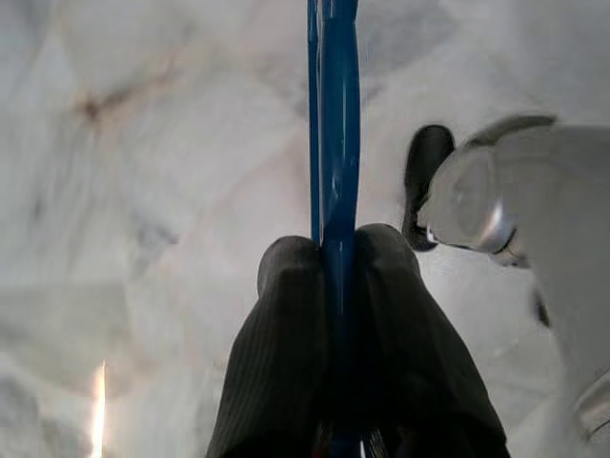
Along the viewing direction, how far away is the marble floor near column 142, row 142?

63.7 cm

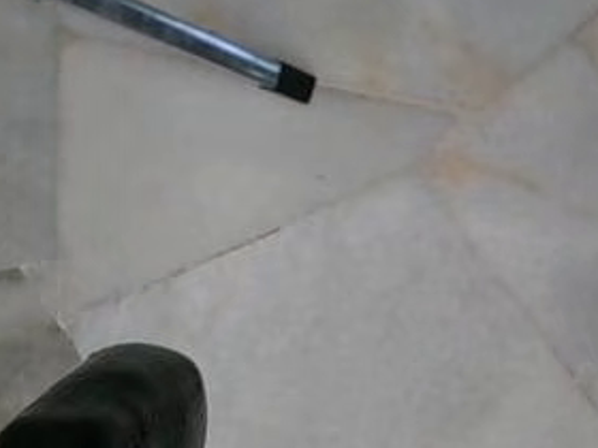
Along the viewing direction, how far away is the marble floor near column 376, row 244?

65.1 cm

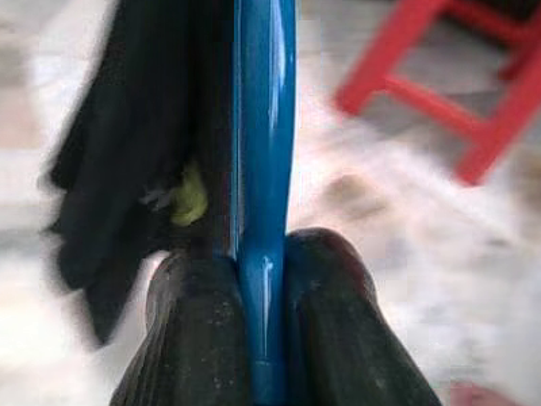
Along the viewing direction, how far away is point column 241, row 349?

6.6 cm

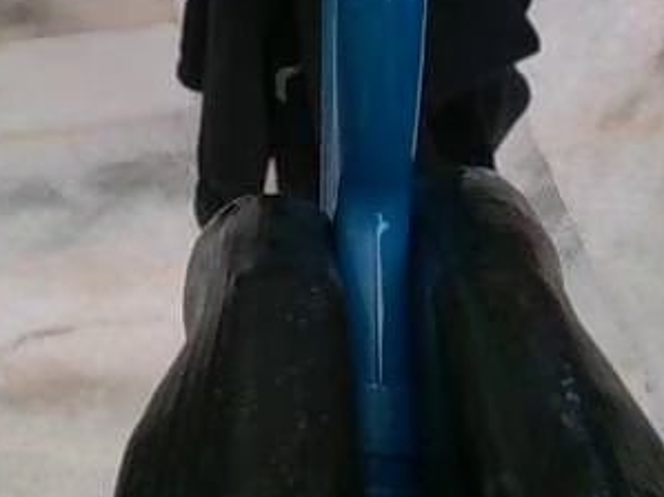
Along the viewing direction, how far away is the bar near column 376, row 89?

8.6 cm

